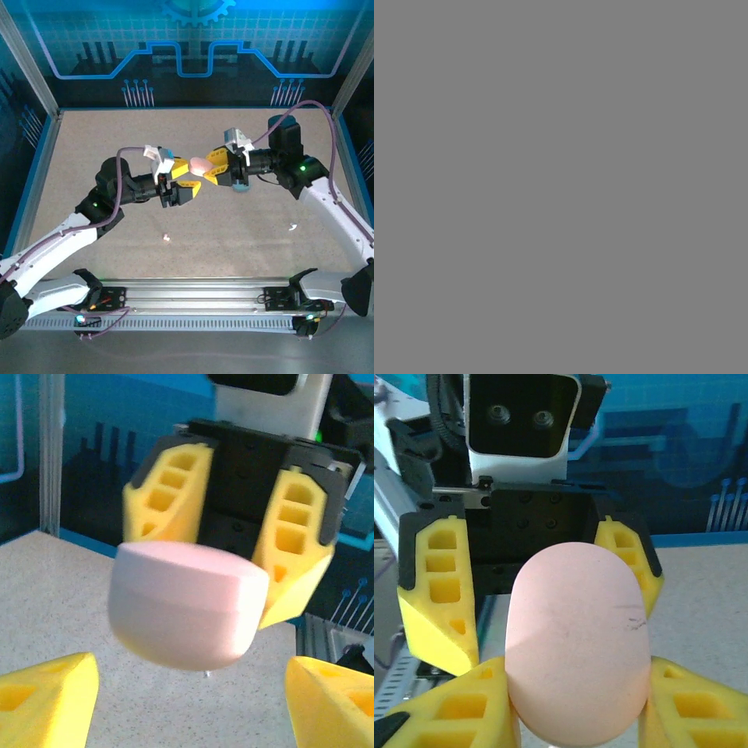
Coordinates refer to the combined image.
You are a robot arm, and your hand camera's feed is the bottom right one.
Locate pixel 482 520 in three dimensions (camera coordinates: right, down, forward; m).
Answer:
(-0.041, -0.022, 0.167)

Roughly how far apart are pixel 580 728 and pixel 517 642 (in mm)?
27

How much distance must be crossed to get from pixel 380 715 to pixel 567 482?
465 millimetres

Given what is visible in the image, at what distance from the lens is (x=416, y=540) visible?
0.415ft

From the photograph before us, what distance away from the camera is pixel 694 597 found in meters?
0.59

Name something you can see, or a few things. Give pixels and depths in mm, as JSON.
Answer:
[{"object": "charging case", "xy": [576, 639], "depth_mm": 85}]

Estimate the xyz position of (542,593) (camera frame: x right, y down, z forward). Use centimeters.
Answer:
(-0.5, 1.0, 9.2)

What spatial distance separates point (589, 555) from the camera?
97 millimetres

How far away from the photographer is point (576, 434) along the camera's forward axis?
0.68 m

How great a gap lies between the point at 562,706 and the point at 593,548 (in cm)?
4.6

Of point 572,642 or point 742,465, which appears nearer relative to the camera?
point 572,642

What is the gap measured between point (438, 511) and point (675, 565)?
2.056 feet

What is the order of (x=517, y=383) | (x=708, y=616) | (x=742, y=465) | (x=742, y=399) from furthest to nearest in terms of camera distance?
(x=742, y=465) → (x=742, y=399) → (x=708, y=616) → (x=517, y=383)

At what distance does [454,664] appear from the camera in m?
0.11

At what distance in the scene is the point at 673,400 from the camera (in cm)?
62.7

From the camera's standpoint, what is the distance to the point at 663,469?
71.1cm

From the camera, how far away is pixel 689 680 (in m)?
0.07

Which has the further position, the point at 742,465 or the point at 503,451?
the point at 742,465
